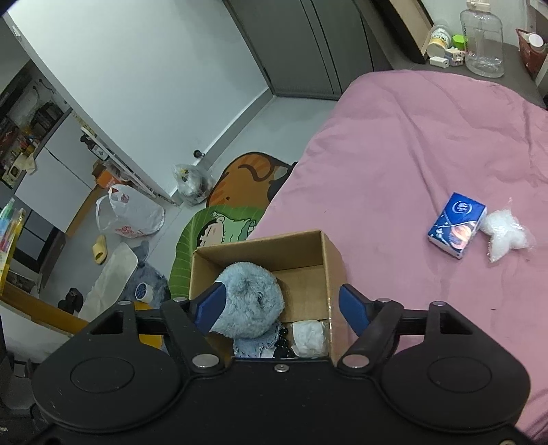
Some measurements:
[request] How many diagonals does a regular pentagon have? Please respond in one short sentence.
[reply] A regular pentagon has five diagonals.
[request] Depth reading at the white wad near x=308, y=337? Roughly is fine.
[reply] 25 cm
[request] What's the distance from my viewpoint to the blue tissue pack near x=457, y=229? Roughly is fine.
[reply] 24 cm
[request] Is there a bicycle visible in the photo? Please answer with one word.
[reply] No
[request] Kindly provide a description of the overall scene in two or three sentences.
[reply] The scene shows an indoor room with a pink cloth-covered surface, on which a small printed carton and a crumpled white item rest. An open cardboard box containing a fluffy grey item and other things stands near black gripper parts. Colourful mats, plastic bags and other household items are visible on the floor to the left.
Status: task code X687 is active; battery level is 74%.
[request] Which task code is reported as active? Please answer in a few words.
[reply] Task code X687
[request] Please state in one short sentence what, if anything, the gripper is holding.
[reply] The gripper does not appear to be holding anything.
